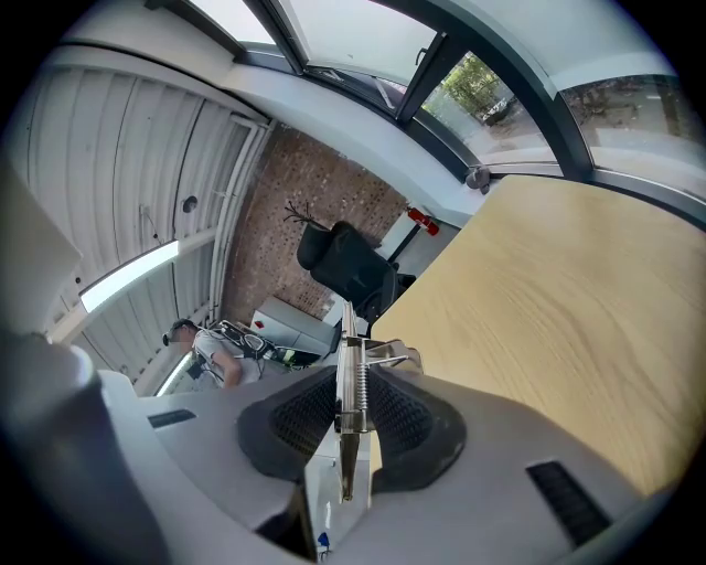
[request] So which is further, the spot at pixel x=245, y=292 or the spot at pixel x=257, y=375? Reply in plain English.
[reply] It's the spot at pixel x=245, y=292.
[request] Give me the difference in range between the spot at pixel x=268, y=202 and the spot at pixel x=361, y=150, the first being farther. Give it in m. Reply in plain English.
[reply] Roughly 1.04 meters.
[request] When you look at this photo, can you tell me which of the two, the spot at pixel x=316, y=260 or the spot at pixel x=306, y=203, is positioned farther away from the camera that took it? Reply in plain English.
[reply] Looks like the spot at pixel x=306, y=203.
[request] How far away does the spot at pixel x=261, y=160 sit from the point where this was shot? Give it in m. Reply in plain English.
[reply] 1.93 meters.
